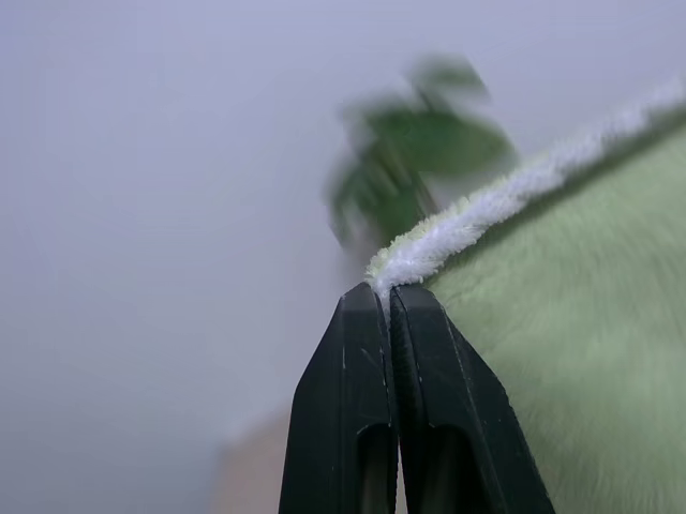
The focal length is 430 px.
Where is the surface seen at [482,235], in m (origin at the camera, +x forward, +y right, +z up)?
(0.101, 0.034, 0.006)

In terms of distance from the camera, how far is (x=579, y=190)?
0.352 feet

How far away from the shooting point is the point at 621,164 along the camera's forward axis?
11.0cm

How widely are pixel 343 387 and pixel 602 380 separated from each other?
0.217 feet

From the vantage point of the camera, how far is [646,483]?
0.266 feet

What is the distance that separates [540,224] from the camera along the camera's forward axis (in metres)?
0.106

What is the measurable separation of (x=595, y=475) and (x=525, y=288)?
42 mm

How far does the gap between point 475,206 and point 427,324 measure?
0.036 m

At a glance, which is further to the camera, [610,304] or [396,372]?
[610,304]

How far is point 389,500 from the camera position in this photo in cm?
6.6

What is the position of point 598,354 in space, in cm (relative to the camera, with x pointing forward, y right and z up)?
(9.7, 5.9, -2.2)

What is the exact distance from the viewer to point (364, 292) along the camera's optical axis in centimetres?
8.9

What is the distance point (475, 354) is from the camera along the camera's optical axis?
0.239 feet

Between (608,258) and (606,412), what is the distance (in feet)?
0.121

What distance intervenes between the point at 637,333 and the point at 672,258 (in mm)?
20

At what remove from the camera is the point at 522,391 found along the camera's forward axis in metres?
0.095

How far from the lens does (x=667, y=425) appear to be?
0.279 feet

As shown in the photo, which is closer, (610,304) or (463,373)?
(463,373)

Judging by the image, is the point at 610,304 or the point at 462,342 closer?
the point at 462,342

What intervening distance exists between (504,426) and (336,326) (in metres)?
0.033

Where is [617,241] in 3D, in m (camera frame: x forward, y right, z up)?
(0.104, 0.068, 0.004)
